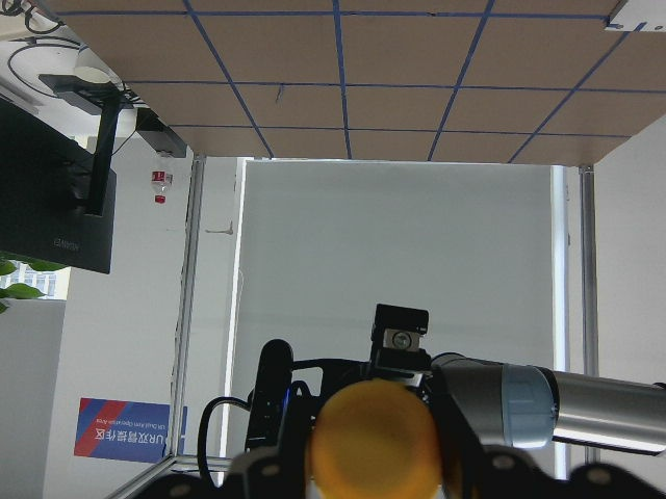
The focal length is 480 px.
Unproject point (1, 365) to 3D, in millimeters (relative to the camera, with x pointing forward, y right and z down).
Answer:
(2555, -1803, 637)

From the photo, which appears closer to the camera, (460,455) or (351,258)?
(460,455)

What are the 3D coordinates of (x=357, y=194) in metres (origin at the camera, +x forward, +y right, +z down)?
(2.494, 0.096, -0.267)

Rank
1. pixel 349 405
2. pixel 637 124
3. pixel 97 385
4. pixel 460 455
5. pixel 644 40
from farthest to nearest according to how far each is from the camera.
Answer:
pixel 97 385, pixel 637 124, pixel 644 40, pixel 349 405, pixel 460 455

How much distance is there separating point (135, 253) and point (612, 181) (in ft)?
7.82

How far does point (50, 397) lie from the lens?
98.75 inches

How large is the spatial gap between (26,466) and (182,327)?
1.86m

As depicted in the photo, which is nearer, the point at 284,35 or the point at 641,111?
the point at 284,35

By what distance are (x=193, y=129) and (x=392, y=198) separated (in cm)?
135.9

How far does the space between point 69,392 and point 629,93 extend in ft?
8.68

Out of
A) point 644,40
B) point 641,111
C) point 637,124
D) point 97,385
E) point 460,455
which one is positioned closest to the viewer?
point 460,455

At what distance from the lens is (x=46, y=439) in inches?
97.72

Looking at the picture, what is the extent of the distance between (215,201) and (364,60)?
176.7 cm

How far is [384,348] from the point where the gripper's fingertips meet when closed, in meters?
0.11

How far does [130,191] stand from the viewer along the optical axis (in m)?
2.53

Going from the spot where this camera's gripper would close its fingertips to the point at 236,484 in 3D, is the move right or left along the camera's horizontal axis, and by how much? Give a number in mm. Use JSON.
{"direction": "left", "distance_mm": 35}

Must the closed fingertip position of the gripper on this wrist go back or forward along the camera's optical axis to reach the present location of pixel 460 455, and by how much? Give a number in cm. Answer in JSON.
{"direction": "back", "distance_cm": 2.2}

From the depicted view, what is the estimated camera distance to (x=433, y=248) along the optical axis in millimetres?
2425

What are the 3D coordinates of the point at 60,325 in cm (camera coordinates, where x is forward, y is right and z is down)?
(255.6, -148.1, 42.4)

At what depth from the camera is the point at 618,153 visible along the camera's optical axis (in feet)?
7.53

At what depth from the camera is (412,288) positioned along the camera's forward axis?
2410mm

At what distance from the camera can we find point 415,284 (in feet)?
7.91

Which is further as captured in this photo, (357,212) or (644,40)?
(357,212)

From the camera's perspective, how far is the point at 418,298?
2.40m

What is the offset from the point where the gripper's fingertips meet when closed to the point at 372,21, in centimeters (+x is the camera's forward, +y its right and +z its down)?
(63.9, 4.4, -43.5)

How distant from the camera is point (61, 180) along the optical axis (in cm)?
118.5

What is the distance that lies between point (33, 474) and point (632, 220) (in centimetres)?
323.2
